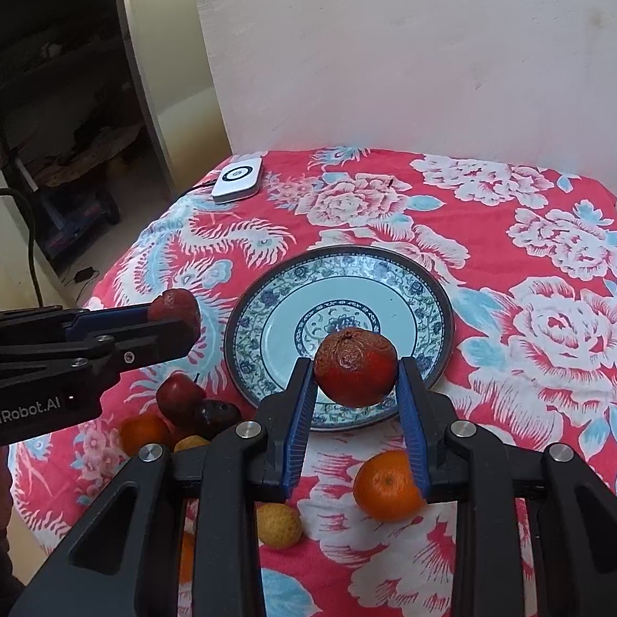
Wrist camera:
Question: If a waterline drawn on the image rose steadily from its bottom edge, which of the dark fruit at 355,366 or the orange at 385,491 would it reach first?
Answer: the orange

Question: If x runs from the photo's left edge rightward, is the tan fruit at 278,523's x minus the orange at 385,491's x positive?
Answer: no

